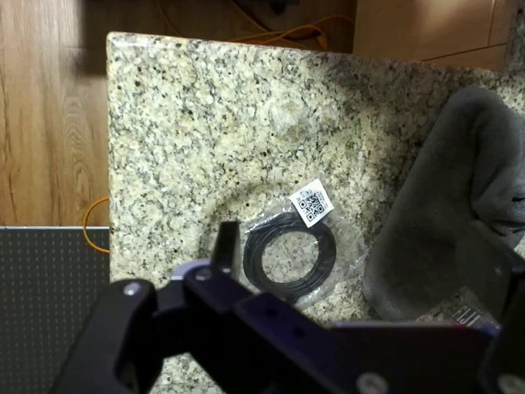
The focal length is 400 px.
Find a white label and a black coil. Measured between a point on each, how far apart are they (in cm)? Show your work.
White label: pixel (310, 201), depth ~ 54.5 cm
Black coil: pixel (286, 223), depth ~ 54.2 cm
Offset across the image ~ 4.4 cm
Depth offset = 54.5 - 54.2 = 0.3 cm
Total distance = sqrt(offset across the image**2 + depth offset**2) = sqrt(4.4**2 + 0.3**2) = 4.4 cm
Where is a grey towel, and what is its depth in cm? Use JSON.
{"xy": [481, 177], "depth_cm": 57.0}
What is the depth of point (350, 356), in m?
0.075
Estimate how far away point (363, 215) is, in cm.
59.0
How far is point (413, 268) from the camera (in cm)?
60.3
